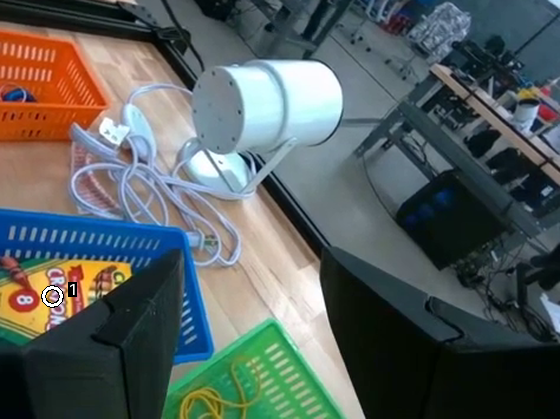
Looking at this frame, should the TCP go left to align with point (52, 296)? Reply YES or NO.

YES

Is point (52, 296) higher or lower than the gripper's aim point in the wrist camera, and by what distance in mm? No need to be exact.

95mm down

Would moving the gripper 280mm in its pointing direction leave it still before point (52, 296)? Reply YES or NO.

NO

